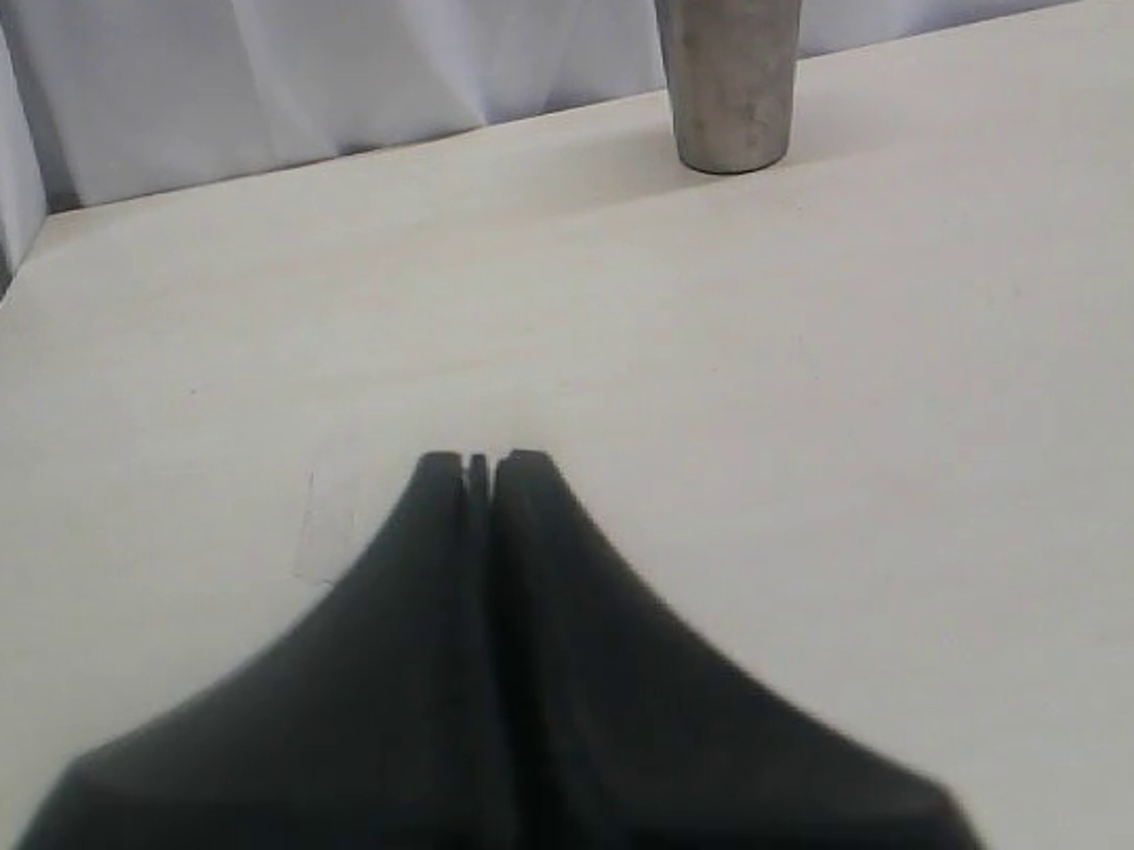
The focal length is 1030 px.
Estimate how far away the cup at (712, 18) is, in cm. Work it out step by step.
True size ≈ 7.2 cm
Endpoints: (655, 18), (800, 18)
Size in the image = 800 − 655 = 145 px
Depth = focal length × true size ÷ size in the image = 1030 × 7.2 ÷ 145 = 51.1 cm
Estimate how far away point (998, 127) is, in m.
0.558
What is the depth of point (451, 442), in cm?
41.4
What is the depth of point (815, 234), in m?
0.500
